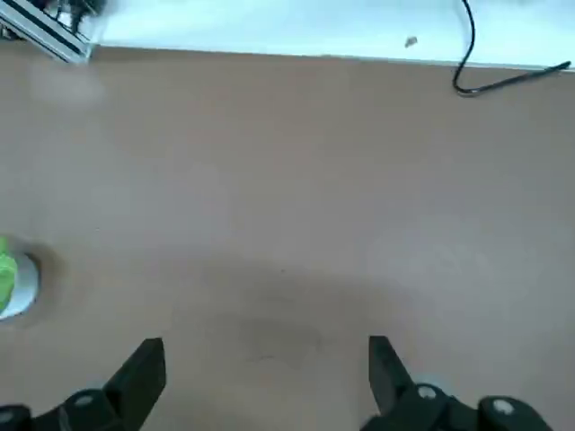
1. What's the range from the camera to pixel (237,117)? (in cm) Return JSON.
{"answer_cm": 51.2}
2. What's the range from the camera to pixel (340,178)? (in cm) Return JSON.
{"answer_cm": 45.7}
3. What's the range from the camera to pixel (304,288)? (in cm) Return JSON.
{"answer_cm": 44.7}
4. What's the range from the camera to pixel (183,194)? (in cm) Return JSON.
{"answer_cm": 51.4}
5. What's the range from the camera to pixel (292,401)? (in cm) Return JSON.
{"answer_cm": 42.9}
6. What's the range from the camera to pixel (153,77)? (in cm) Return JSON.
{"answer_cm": 56.3}
